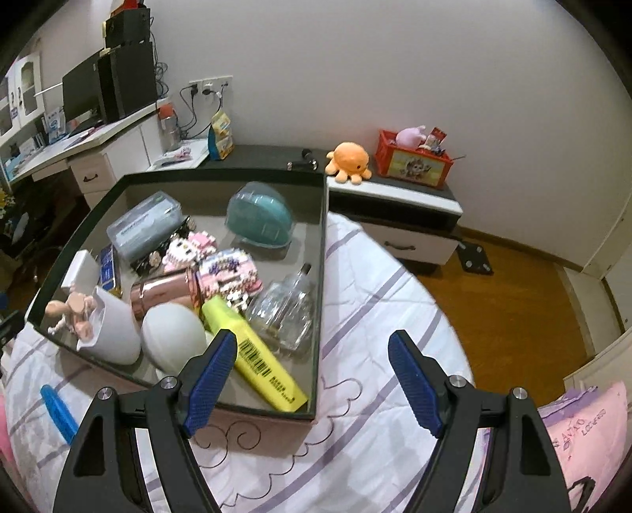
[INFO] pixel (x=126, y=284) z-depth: 201mm
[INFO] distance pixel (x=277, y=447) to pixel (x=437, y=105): 1321mm
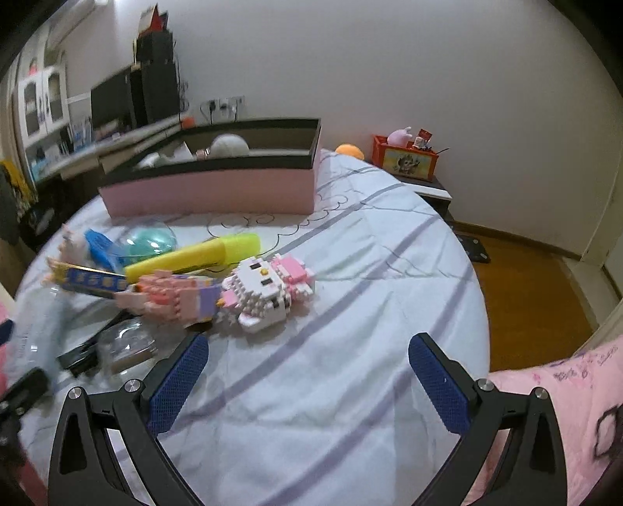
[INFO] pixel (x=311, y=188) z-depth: 211mm
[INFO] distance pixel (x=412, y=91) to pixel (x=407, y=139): 319mm
